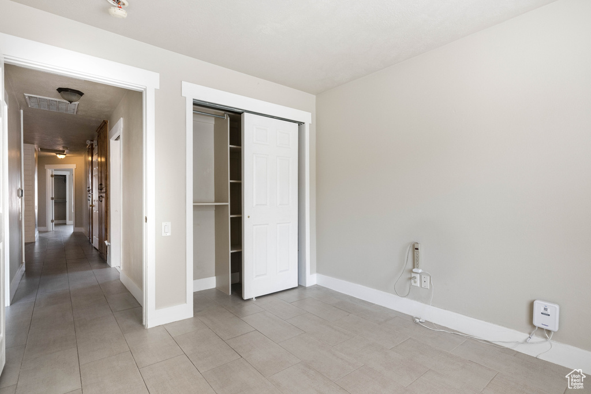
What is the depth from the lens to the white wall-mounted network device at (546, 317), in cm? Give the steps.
Edges: (545, 301), (545, 329)
Real size across the view ~ 20.5 cm
Size in pixels = 329 - 301 = 28 px
Focal length ~ 310 px
Distance from the camera = focal length * real size / size in pixels = 310 * 20.5 / 28 = 227.0 cm
